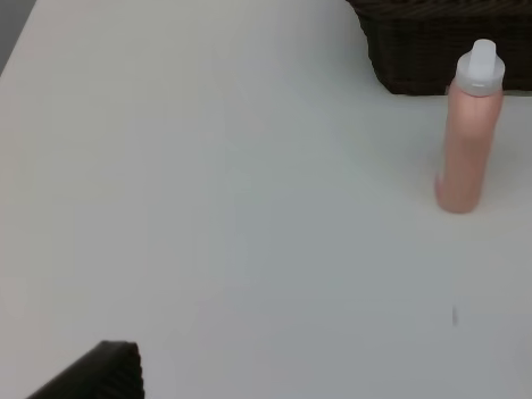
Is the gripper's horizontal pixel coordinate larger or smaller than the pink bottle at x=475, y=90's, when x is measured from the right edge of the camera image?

Larger

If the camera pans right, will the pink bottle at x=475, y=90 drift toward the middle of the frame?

Yes

